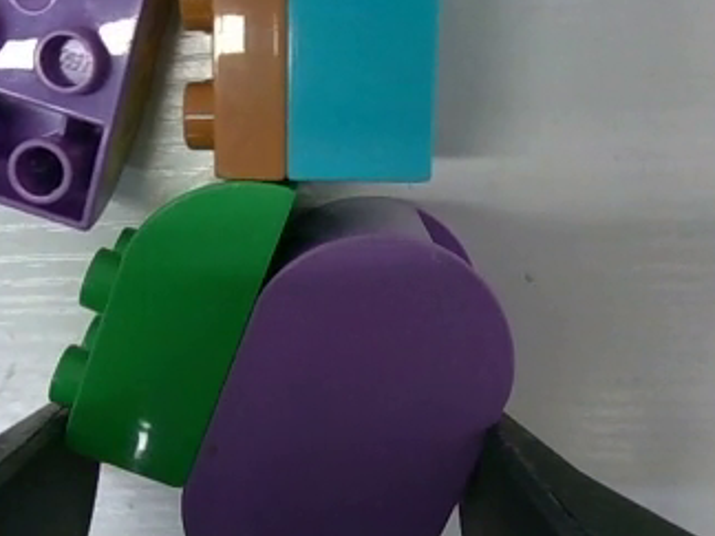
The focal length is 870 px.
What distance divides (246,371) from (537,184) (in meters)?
0.060

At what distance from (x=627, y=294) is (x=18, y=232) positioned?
0.105 meters

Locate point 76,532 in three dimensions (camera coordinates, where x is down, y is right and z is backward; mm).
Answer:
(41, -44, -131)

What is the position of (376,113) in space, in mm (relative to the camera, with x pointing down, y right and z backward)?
(-20, 2, -113)

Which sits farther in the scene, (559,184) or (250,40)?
(559,184)

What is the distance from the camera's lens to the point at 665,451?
158 mm

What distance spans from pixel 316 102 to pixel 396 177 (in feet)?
0.047

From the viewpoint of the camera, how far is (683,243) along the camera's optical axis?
0.149m

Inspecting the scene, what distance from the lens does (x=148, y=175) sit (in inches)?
5.70

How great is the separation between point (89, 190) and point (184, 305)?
0.081ft

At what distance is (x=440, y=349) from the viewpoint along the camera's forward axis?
12.0cm

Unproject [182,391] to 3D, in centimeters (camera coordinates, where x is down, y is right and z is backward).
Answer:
(1.7, -2.5, -12.0)

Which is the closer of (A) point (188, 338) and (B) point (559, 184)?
(A) point (188, 338)

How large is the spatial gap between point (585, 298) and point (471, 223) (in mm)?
24

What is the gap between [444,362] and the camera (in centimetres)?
12.0

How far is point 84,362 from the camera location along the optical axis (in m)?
0.122

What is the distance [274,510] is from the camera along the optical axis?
0.411ft

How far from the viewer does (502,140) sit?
14.5 cm

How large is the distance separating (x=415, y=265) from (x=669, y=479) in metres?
0.076

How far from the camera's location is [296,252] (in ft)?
0.388

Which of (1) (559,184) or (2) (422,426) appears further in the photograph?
(1) (559,184)
